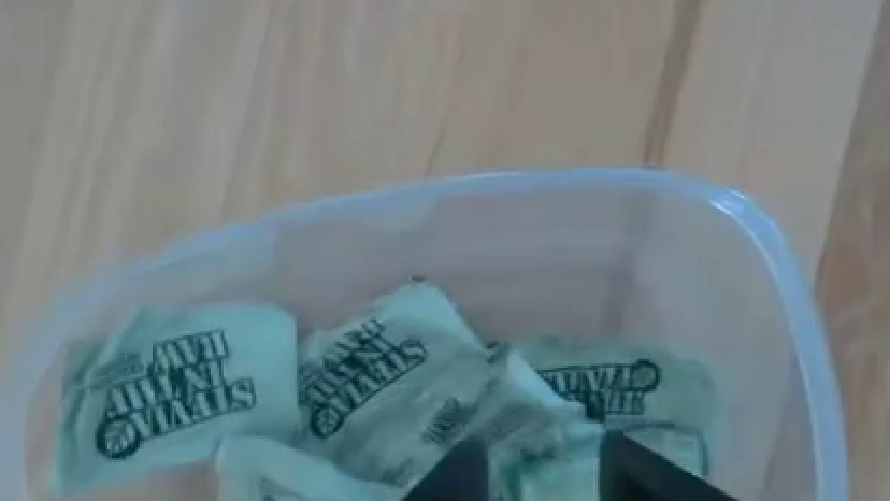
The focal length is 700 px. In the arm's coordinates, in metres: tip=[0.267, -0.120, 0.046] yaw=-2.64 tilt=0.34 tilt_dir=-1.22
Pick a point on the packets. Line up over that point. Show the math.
Packets: at (405, 428)
Going straight down, the gripper lands at: (518, 431)
Error right in the picture ≈ -0.023 m
Error up in the picture ≈ 0.000 m
Picture right, in the arm's axes = (cos(yaw), sin(yaw)) = (cos(-2.64), sin(-2.64)) = (-0.877, -0.481)
Picture up, in the arm's axes = (-sin(yaw), cos(yaw)) = (0.481, -0.877)
Move = error right * picture right + error up * picture up = -0.023 * (-0.877, -0.481) + 0.000 * (0.481, -0.877) = (0.020, 0.011) m
New position = tip + move = (0.267, -0.120) + (0.020, 0.011) = (0.287, -0.109) m
Length of the move = sqrt(0.020^2 + 0.011^2) = 0.023 m
Already lined up (within 0.02 m)? 0.023 >= 0.02, so no
